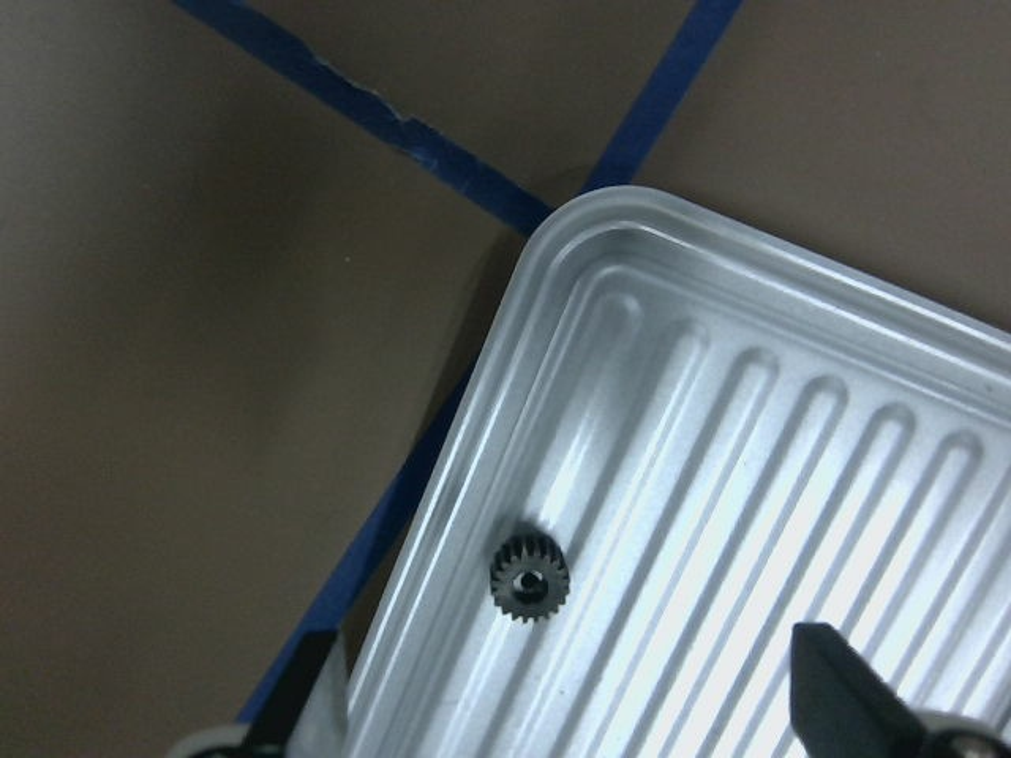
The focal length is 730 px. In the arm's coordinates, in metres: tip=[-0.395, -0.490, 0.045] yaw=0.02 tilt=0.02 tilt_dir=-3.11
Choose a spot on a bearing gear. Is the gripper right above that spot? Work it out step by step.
Bearing gear: pixel (528, 564)
Where the gripper would land: (556, 583)
Offset right in the picture ≈ -0.008 m
Offset up in the picture ≈ 0.005 m
Picture right, in the arm's axes = (cos(yaw), sin(yaw)) = (cos(0.02), sin(0.02)) = (1.000, 0.020)
Picture up, in the arm's axes = (-sin(yaw), cos(yaw)) = (-0.020, 1.000)
Move = offset right × picture right + offset up × picture up = -0.008 × (1.000, 0.020) + 0.005 × (-0.020, 1.000) = (-0.008, 0.005) m
Goal = tip + move = (-0.395, -0.490) + (-0.008, 0.005) = (-0.403, -0.485) m
Length of the move = √((-0.008)² + 0.005²) = 0.009 m
Lined up (within 0.02 m)? 0.009 < 0.02, so yes
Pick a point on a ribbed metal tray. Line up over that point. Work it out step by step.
Ribbed metal tray: pixel (755, 438)
Where the gripper would land: (556, 583)
Offset right in the picture ≈ 0.055 m
Offset up in the picture ≈ 0.036 m
Picture right, in the arm's axes = (cos(yaw), sin(yaw)) = (cos(0.02), sin(0.02)) = (1.000, 0.020)
Picture up, in the arm's axes = (-sin(yaw), cos(yaw)) = (-0.020, 1.000)
Move = offset right × picture right + offset up × picture up = 0.055 × (1.000, 0.020) + 0.036 × (-0.020, 1.000) = (0.054, 0.037) m
Goal = tip + move = (-0.395, -0.490) + (0.054, 0.037) = (-0.341, -0.453) m
Length of the move = √(0.054² + 0.037²) = 0.065 m
Lined up before moving (within 0.02 m)? 0.065 ≥ 0.02, so no
